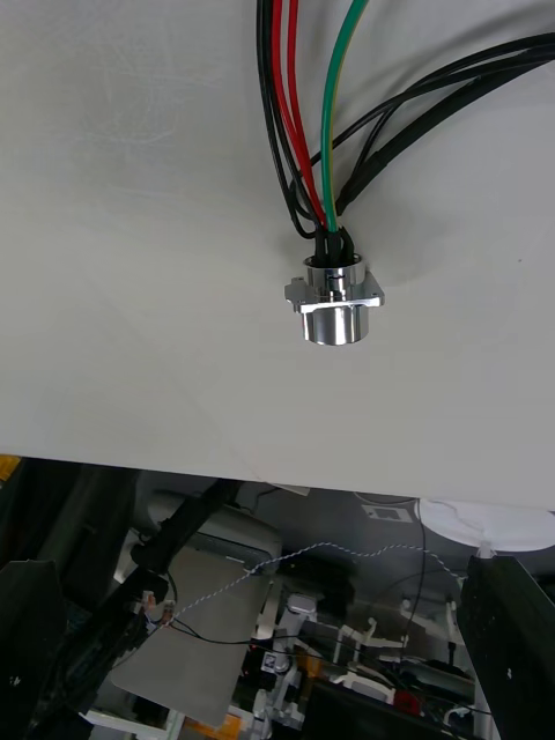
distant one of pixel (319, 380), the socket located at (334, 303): Pixel (319, 380)
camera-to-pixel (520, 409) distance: 8.1 in
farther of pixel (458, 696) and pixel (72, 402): Pixel (458, 696)
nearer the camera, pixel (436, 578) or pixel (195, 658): Pixel (195, 658)
